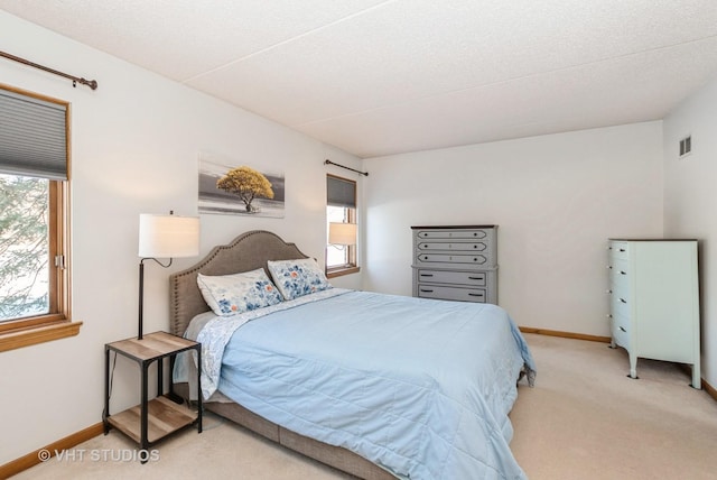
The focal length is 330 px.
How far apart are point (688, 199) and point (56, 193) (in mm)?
4947

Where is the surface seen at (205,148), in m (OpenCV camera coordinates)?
(-1.32, -0.79, 2.88)

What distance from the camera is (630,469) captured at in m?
1.80

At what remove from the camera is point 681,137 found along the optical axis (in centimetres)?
314

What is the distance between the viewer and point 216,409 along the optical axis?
2291 mm

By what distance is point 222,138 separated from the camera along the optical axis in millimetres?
3029

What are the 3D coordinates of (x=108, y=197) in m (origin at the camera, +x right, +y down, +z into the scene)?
(-1.68, -0.28, 2.24)

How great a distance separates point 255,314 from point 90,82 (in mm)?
1858

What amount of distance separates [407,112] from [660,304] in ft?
9.34

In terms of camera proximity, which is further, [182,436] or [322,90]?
[322,90]

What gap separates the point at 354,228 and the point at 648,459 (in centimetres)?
321

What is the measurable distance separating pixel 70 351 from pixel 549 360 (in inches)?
156

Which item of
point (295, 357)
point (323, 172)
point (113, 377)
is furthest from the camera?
point (323, 172)

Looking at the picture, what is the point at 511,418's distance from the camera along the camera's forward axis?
2.31 metres

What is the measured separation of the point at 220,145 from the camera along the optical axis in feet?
9.87

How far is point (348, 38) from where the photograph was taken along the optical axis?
2.06 m

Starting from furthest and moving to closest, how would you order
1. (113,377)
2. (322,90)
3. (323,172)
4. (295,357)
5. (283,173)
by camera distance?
(323,172) → (283,173) → (322,90) → (113,377) → (295,357)

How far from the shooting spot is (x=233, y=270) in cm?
299

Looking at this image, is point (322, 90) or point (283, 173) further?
point (283, 173)

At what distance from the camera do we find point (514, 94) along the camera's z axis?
2.91 meters

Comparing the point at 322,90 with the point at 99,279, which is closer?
the point at 99,279

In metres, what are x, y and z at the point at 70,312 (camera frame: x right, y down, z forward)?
(-1.79, 0.45, 2.07)

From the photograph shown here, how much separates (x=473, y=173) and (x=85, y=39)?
4123 mm
